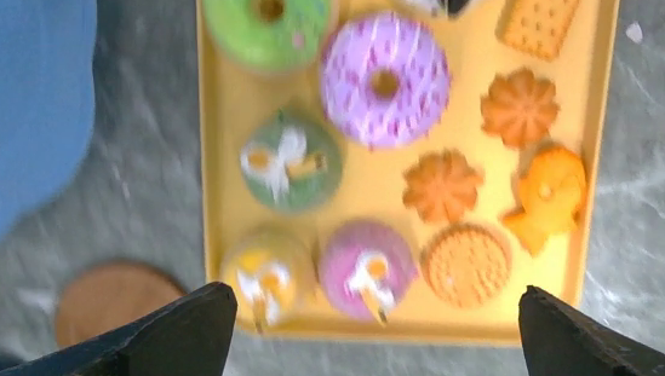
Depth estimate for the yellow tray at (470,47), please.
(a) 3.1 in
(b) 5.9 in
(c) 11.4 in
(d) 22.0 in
c
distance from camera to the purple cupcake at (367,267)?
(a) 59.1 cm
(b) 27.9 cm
b
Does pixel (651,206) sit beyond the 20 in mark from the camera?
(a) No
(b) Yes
a
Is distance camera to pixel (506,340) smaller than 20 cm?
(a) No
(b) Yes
a
